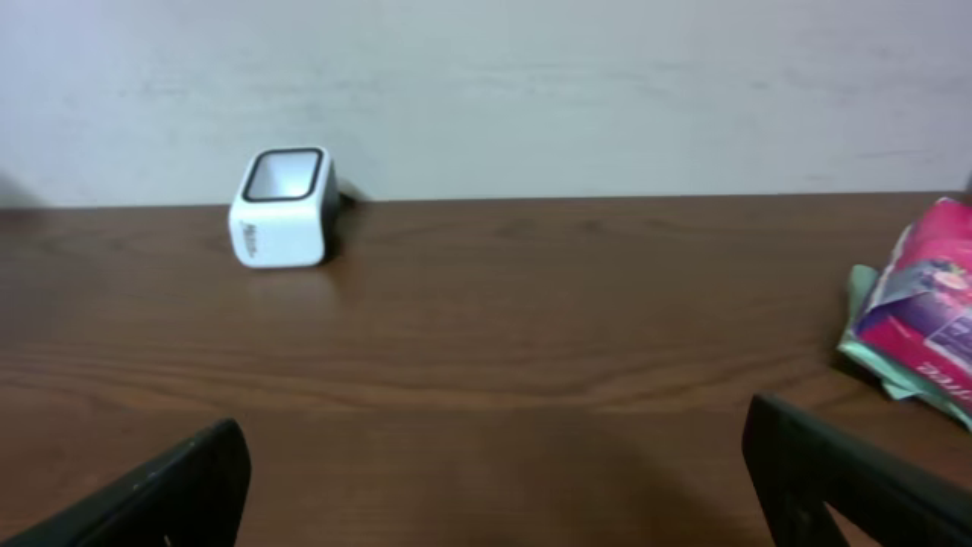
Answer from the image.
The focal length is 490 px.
axial distance tip to the green packet at (902,382) (centimetres) = 18
the green packet at (902,382) left/right from fingers (centimetres) = right 26
